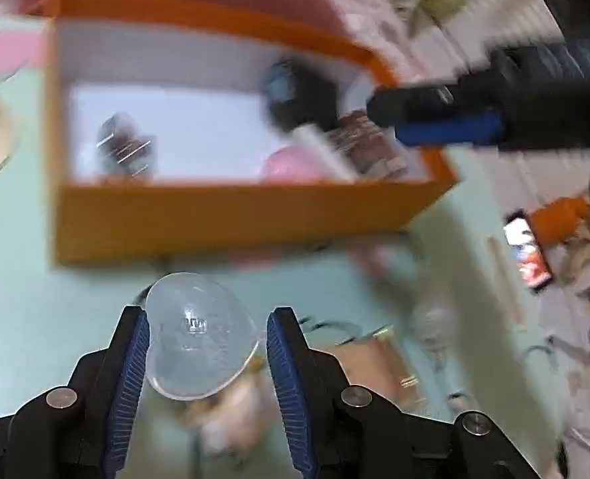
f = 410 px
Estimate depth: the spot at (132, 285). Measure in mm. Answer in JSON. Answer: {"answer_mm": 185}
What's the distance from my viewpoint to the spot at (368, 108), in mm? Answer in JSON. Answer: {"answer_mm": 183}
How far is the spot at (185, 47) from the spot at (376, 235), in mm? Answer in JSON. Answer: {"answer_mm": 184}
